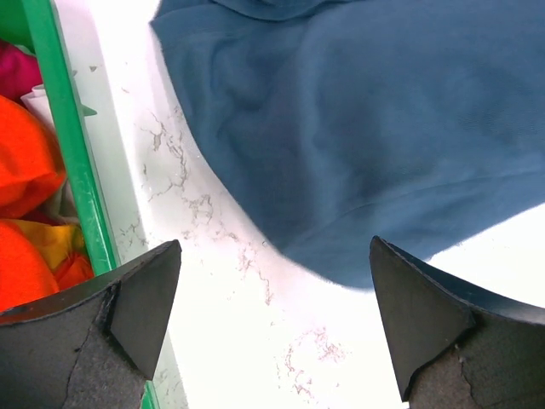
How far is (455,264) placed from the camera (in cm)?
30.2

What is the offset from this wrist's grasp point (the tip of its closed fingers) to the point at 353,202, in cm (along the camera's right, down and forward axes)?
(5.8, -2.1, 9.5)

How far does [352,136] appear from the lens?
9.40 inches

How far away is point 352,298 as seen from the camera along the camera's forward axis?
28.2cm

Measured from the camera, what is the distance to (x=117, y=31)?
220 millimetres

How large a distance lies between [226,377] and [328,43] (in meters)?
0.264

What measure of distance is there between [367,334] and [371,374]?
0.039 m

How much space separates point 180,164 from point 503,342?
0.217m

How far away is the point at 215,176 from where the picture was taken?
245 mm

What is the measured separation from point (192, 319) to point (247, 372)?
65 mm

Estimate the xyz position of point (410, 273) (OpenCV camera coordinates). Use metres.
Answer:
(0.043, 0.021, 0.106)

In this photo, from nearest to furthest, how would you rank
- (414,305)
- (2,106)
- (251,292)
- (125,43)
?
(414,305) → (2,106) → (125,43) → (251,292)

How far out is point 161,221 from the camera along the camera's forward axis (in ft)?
0.789

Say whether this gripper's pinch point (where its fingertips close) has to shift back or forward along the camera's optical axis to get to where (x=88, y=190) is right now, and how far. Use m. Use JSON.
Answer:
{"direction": "forward", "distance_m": 0.022}

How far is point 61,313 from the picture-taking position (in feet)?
0.227

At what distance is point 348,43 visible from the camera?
22.9 centimetres

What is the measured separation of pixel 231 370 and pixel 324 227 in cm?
13.7

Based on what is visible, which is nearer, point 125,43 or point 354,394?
point 125,43

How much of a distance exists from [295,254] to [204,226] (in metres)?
0.073

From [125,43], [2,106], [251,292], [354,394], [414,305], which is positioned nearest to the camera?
[414,305]

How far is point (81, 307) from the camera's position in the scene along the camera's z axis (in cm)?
7.6

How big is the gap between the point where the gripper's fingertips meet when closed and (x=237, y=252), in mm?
112

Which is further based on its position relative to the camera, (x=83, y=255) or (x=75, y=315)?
(x=83, y=255)

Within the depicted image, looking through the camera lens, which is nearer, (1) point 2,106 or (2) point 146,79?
(1) point 2,106

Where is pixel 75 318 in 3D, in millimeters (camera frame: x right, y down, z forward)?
(-44, 25, 72)

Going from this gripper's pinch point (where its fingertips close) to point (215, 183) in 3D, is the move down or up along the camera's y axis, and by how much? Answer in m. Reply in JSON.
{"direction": "up", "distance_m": 0.035}

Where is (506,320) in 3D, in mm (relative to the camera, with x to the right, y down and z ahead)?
(43, 22, 63)
